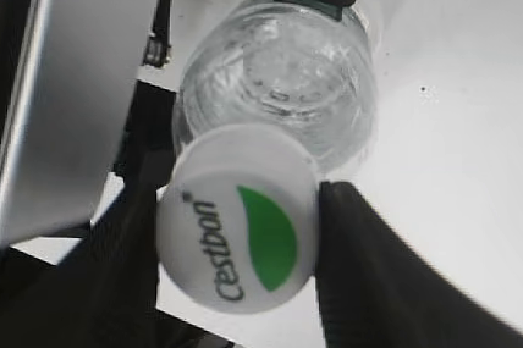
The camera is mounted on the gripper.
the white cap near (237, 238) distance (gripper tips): 0.6 inches
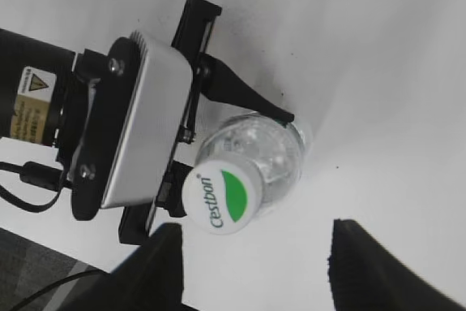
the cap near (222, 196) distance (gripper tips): 1.6 inches
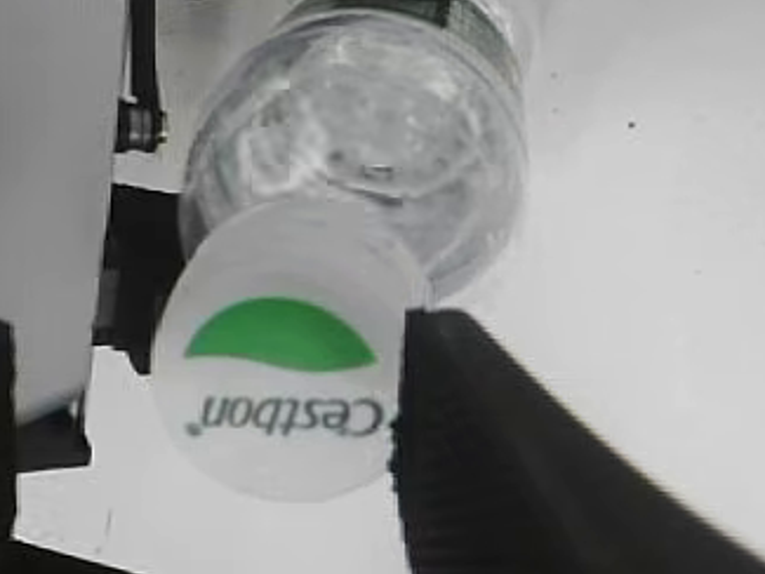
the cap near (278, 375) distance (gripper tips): 0.5 inches
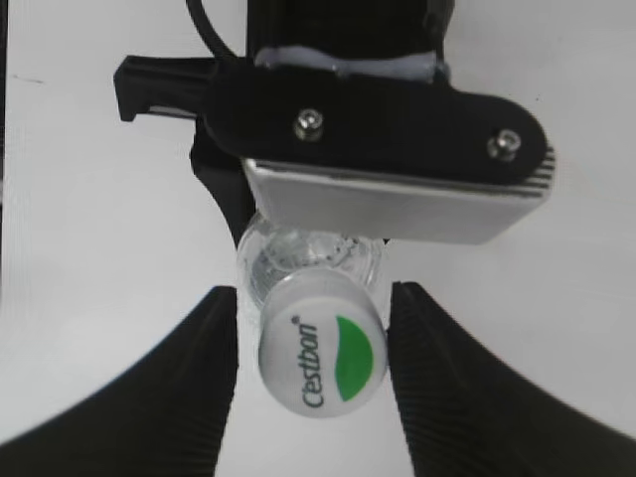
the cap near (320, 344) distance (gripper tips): 0.3 inches
